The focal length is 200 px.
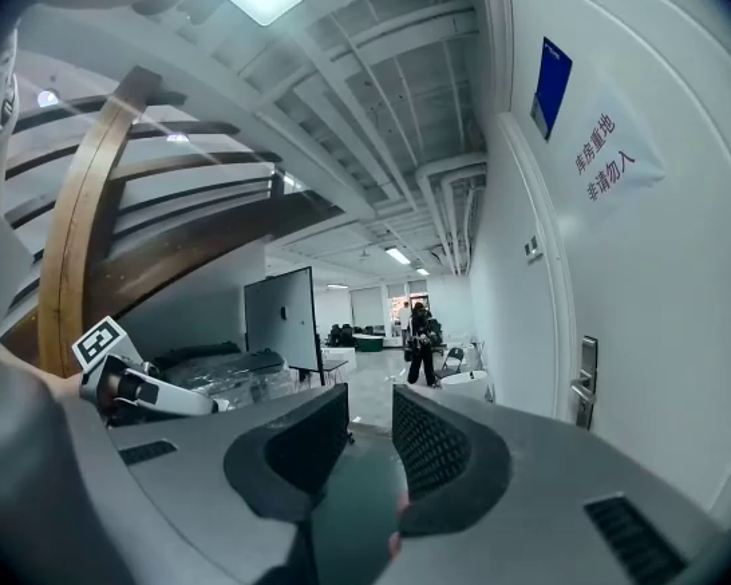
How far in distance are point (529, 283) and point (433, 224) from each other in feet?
7.719

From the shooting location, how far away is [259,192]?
2632 millimetres

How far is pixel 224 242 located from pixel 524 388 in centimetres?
193.1

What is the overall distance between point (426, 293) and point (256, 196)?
13.493 feet

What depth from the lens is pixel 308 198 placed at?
4.862 ft

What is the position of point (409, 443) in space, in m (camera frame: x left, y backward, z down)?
(-0.021, -0.084, 0.073)

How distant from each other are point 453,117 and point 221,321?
9.449 ft

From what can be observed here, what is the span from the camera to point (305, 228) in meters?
2.314

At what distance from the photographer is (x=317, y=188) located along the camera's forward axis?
5.102 feet

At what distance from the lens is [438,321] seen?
476.6 cm

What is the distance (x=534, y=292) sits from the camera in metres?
0.808

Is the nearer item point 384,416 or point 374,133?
point 374,133

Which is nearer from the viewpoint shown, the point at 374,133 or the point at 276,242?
the point at 374,133

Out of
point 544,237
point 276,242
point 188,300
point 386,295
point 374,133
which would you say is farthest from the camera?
point 386,295

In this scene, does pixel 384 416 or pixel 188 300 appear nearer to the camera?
pixel 188 300

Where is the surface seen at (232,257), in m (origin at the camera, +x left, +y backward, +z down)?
(1.608, -2.164, -0.409)

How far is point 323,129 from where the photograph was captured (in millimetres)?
1194

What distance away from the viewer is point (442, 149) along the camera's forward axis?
1.458 meters

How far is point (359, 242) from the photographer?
3467 millimetres

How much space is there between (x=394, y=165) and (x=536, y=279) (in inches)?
44.49

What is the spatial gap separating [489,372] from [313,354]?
2.921 meters

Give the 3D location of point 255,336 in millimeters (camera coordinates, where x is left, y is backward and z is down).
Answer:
(1254, -2117, 510)

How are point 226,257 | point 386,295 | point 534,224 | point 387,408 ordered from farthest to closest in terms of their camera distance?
point 386,295 → point 387,408 → point 226,257 → point 534,224
